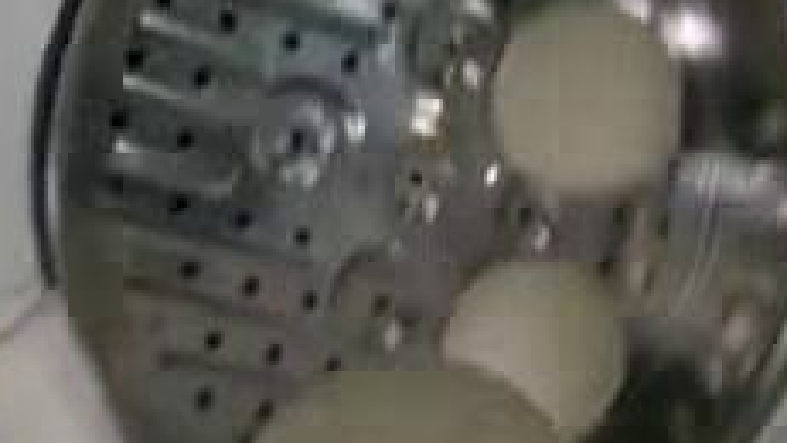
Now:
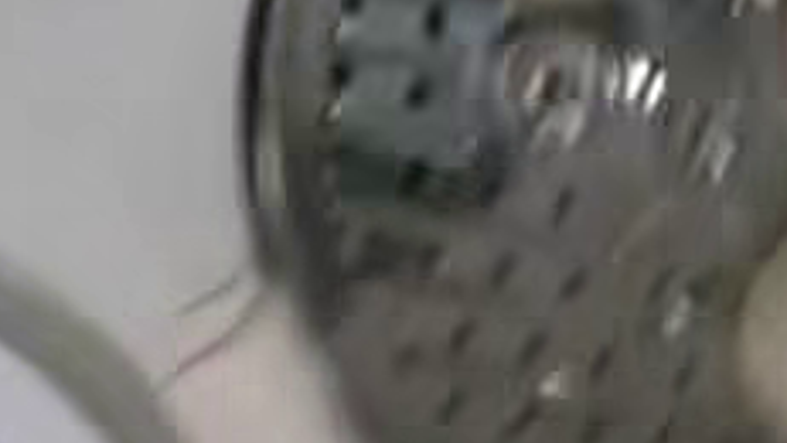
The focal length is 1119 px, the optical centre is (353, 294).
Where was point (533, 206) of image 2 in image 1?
[277, 236]
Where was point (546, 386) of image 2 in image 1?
[286, 384]
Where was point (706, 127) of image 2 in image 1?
[419, 183]
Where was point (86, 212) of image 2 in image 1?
out of view
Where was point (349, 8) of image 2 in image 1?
[131, 64]
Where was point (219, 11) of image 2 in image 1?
[20, 43]
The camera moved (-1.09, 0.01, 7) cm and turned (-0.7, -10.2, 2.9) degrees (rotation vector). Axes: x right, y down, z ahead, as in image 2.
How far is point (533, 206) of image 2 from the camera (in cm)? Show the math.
Match in image 1: (277, 236)
Lens distortion: small
Without the rotation = (277, 236) rotated by (0.7, 10.2, -2.9) degrees = (474, 221)
Disparity in x = 474 - 533 = -59 px
Pixels from centre = 474 - 353 = 121 px
Depth = (focal length * move right - pixels from centre * move ahead) / disparity = (1119 * (-1.09) - 121 * 7) / (-59) = (-1219.71 - 847) / (-59) = -2066.71 / (-59) = 35.0 cm
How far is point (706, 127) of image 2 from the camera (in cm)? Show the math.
Match in image 1: (419, 183)
Lens distortion: small
Without the rotation = (419, 183) rotated by (0.7, 10.2, -2.9) degrees = (617, 158)
Disparity in x = 617 - 706 = -89 px
Pixels from centre = 617 - 353 = 264 px
Depth = (focal length * move right - pixels from centre * move ahead) / disparity = (1119 * (-1.09) - 264 * 7) / (-89) = (-1219.71 - 1848) / (-89) = -3067.71 / (-89) = 34.5 cm
